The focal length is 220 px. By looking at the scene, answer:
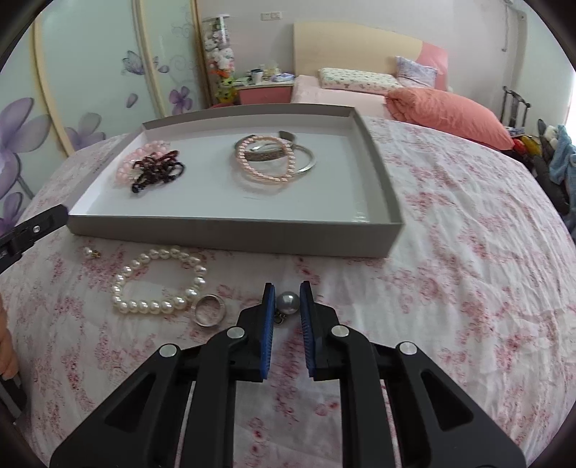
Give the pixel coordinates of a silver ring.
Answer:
(208, 310)

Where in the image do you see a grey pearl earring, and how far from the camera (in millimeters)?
[288, 302], 119 millimeters

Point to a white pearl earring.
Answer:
(88,251)

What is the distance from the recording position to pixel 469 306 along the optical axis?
11.1 centimetres

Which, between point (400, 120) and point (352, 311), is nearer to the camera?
point (352, 311)

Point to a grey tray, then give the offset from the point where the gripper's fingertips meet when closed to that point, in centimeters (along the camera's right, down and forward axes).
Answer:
[230, 230], offset (-3.5, -3.8, -0.1)

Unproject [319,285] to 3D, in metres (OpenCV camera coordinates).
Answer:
(0.019, 0.031, 0.132)

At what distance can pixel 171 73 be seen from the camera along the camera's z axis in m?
1.18

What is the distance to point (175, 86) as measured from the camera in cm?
129.0

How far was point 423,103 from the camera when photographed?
75.7cm

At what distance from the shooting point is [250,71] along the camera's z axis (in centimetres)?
167.0

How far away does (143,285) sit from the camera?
0.13m

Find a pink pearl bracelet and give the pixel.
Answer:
[264,160]

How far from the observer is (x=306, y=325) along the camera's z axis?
0.09m

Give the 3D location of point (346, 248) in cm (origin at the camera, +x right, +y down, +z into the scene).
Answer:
(3.6, 0.9, 13.3)

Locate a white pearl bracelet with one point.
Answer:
(158, 280)

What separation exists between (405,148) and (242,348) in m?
0.28

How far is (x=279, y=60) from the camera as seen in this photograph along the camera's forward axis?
1582 mm

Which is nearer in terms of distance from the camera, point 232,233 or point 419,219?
point 232,233

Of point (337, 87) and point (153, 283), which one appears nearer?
point (153, 283)

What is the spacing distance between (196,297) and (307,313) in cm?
7.3

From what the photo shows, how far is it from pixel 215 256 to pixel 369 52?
7.122 ft

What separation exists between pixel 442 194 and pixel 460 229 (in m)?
0.05
